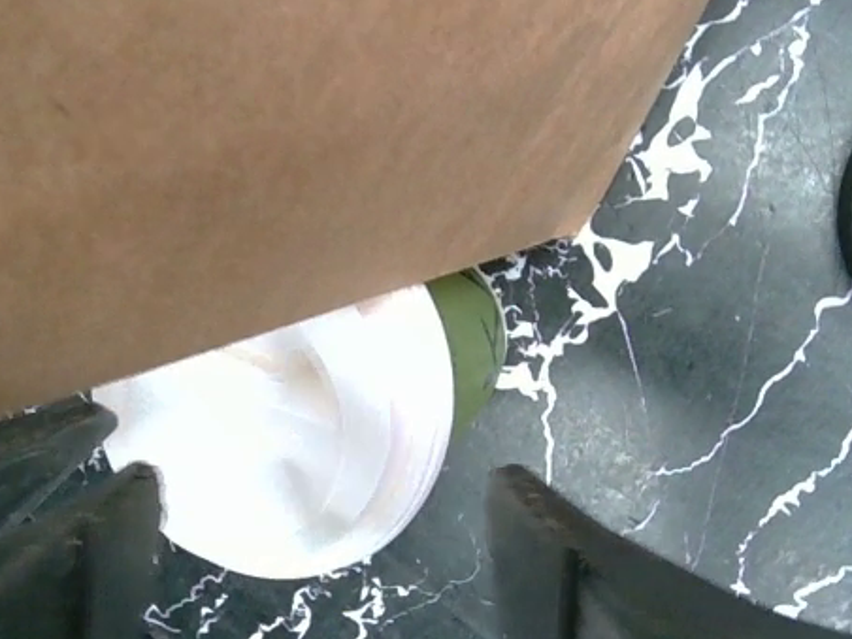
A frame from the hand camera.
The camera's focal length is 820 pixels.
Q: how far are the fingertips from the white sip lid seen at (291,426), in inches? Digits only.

1.2

